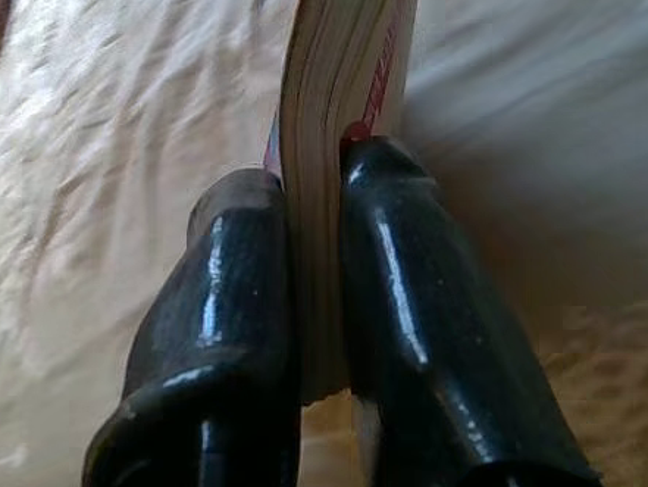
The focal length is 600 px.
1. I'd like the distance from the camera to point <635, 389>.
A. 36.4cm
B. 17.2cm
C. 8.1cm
B
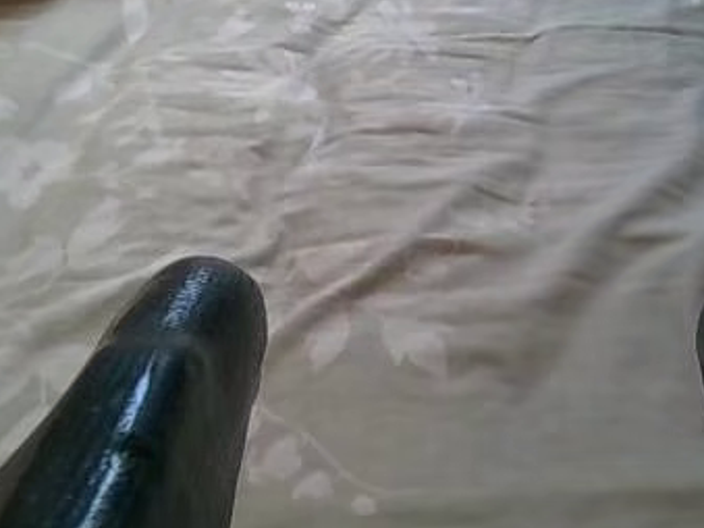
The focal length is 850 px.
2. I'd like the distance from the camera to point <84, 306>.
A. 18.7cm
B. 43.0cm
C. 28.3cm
B
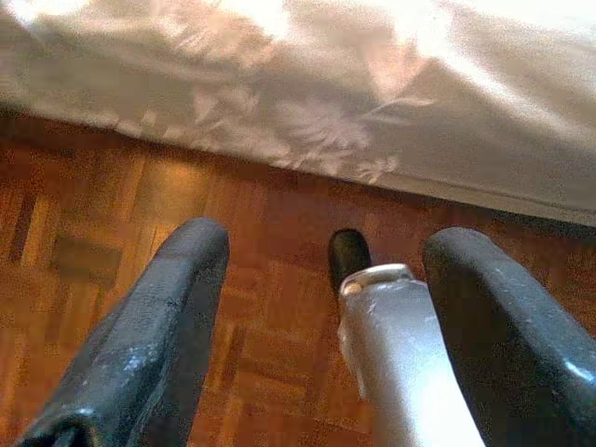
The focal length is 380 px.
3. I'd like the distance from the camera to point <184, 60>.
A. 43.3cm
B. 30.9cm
B
